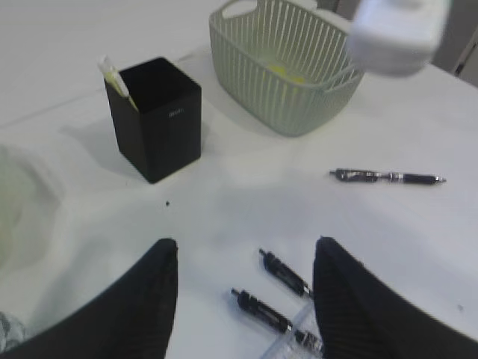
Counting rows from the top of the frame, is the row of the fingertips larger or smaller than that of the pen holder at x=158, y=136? The row number is larger for the fingertips.
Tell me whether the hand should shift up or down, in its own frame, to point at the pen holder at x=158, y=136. It's down.
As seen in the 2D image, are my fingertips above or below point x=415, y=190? The fingertips appear below point x=415, y=190 in the 2D image.
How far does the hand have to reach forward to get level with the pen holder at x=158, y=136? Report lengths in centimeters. Looks like 26.8 centimeters.
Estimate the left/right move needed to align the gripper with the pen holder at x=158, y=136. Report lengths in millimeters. Best guess: 88 millimeters to the left.
